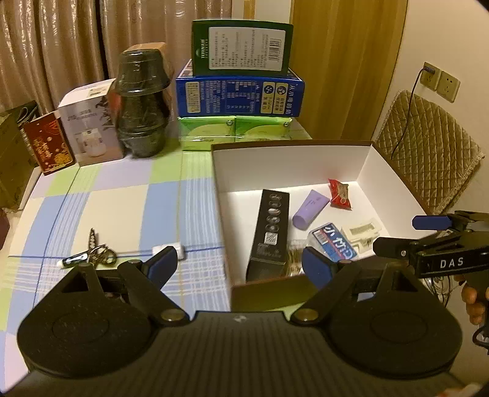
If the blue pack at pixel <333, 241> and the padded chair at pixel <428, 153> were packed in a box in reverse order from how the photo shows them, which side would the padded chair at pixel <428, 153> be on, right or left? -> left
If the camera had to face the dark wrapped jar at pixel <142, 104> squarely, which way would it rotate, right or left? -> left
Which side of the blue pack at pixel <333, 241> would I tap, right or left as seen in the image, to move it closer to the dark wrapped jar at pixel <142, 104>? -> right
